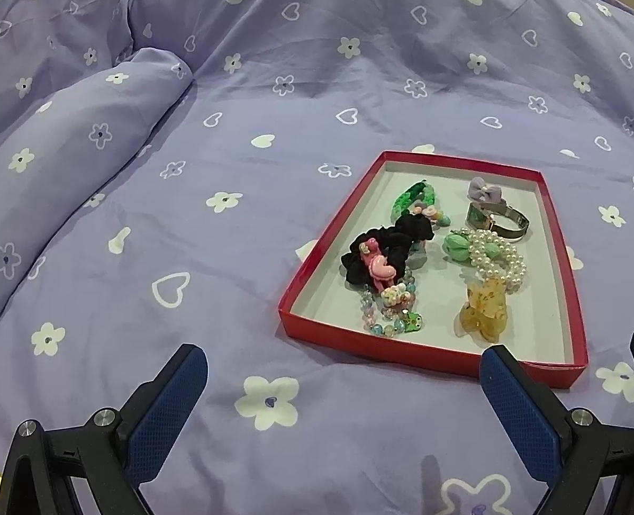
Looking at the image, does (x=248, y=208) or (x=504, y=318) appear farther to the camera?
(x=248, y=208)

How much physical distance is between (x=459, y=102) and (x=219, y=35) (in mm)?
494

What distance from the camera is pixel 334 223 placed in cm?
29.6

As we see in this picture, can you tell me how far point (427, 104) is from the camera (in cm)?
49.2

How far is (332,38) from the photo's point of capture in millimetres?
494

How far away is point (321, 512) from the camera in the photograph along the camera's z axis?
5.50 inches

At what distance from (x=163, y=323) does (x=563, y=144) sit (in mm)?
602

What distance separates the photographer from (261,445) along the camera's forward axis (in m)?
0.176

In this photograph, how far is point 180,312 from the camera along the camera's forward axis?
0.827 ft

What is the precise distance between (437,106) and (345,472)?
538 mm

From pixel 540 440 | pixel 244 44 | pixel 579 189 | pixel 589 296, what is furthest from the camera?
pixel 244 44

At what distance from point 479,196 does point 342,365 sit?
0.837 ft

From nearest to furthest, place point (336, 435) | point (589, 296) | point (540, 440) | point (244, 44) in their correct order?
point (540, 440) → point (336, 435) → point (589, 296) → point (244, 44)

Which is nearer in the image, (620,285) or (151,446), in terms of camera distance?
(151,446)

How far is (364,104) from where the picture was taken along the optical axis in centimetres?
49.8

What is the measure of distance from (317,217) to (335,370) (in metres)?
0.175

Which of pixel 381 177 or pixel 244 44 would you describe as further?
pixel 244 44

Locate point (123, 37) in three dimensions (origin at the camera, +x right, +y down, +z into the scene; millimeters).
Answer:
(-478, -518, 545)

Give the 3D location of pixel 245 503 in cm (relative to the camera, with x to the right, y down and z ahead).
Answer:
(-4.5, 14.4, 14.9)

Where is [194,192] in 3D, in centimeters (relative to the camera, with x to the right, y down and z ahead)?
(-15.9, -8.2, 39.6)

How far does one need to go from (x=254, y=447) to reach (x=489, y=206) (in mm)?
317

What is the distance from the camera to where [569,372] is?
14.3 cm

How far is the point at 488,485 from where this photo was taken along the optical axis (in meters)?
0.120
